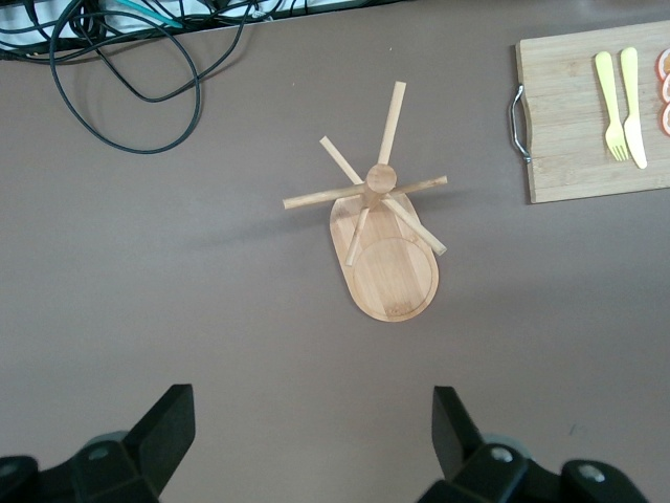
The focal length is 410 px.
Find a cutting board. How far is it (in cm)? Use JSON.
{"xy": [573, 165], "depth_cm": 59.4}
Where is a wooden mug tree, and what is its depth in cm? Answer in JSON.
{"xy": [382, 243], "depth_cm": 61.2}
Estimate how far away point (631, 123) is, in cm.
58.4
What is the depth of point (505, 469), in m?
0.099
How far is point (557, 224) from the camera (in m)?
0.615
